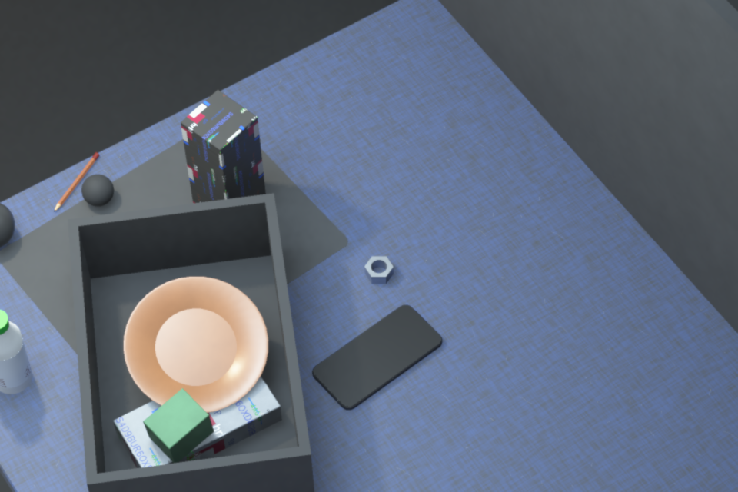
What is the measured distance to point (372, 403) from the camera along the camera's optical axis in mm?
2642

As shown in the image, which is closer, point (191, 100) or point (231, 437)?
point (231, 437)

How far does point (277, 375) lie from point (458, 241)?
12.10 inches

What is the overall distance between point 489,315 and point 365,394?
198mm

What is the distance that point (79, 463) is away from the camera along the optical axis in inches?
102.50

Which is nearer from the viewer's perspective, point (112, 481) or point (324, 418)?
point (112, 481)

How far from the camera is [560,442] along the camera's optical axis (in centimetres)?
260.5

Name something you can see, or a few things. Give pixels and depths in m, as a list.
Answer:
- nut [379, 264]: 2.754 m
- box [223, 151]: 2.644 m

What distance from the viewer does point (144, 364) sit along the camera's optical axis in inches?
102.78

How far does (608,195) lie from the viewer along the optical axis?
281.7 cm

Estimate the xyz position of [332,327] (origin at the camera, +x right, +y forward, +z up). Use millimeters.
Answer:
(-46, 2709, -103)

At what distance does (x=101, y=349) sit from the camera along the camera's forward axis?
269.4cm

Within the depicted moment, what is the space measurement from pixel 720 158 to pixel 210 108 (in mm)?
639

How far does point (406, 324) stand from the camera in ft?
8.853

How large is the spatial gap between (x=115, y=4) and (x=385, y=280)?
1661 mm

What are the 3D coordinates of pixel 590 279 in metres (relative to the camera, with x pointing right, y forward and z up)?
(0.284, 2.741, -0.043)

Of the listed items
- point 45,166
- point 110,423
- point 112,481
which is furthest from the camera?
point 45,166

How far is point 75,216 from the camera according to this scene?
9.246 ft
